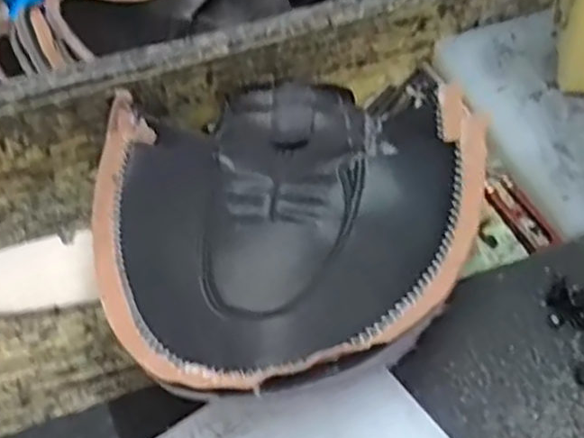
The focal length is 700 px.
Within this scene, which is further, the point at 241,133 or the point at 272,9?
the point at 272,9

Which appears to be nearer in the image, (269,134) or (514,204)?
(269,134)

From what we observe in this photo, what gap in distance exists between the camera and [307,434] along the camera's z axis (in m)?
0.361

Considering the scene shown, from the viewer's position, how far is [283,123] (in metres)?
0.474

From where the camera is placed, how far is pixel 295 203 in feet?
1.378

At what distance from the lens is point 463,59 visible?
55.7cm

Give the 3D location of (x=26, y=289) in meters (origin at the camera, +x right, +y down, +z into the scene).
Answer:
(-0.185, 0.049, 0.479)

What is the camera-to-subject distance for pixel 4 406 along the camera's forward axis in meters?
0.431

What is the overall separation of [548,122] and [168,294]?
1.004 feet

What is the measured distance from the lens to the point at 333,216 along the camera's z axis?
0.410m

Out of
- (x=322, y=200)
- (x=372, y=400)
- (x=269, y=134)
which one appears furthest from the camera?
(x=269, y=134)

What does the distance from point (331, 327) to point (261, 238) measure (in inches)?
2.66

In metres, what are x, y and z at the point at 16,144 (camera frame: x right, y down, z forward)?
(-0.207, -0.056, 0.516)

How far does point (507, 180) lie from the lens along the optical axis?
0.530 meters

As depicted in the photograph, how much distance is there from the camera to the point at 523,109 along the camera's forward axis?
0.531m

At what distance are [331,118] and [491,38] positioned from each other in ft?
0.601

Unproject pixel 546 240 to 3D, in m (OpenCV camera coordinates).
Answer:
(0.174, 0.015, 0.499)

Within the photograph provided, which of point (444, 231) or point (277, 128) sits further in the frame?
point (277, 128)

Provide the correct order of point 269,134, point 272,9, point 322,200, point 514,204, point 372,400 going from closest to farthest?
1. point 372,400
2. point 322,200
3. point 269,134
4. point 514,204
5. point 272,9

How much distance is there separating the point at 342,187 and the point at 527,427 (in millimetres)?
166

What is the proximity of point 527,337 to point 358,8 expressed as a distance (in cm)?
27.5

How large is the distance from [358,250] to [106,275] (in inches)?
5.67

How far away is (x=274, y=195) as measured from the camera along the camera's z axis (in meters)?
0.427
